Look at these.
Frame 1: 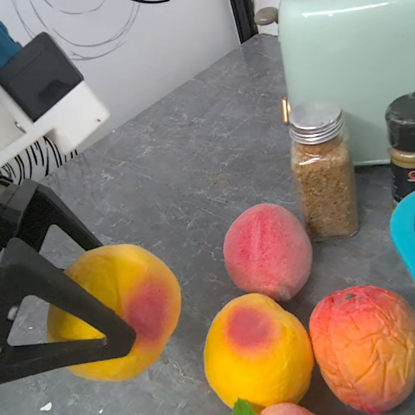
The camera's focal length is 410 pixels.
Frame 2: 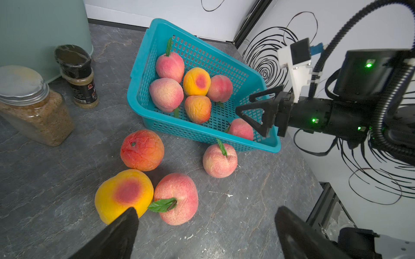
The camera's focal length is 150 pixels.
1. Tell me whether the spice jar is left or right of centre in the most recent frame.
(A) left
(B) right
A
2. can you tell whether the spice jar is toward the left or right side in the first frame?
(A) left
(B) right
B
